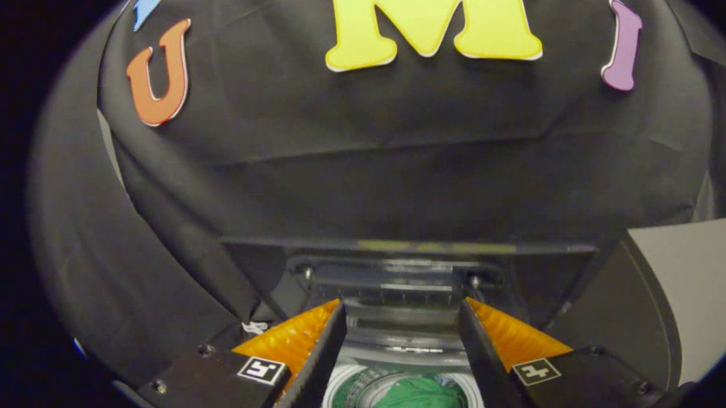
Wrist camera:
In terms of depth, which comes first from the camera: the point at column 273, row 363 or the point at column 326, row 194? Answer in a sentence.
The point at column 273, row 363 and the point at column 326, row 194 differ in depth, and the closer of them is the point at column 273, row 363.

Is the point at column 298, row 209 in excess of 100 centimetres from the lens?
No

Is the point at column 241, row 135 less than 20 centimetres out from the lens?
No

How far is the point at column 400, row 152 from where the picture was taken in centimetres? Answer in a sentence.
The distance from the camera to the point at column 400, row 152 is 46 centimetres.

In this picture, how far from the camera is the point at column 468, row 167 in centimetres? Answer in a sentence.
From the viewpoint of this photo, the point at column 468, row 167 is 45 centimetres away.

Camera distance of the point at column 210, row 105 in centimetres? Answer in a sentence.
In this image, the depth of the point at column 210, row 105 is roughly 43 centimetres.

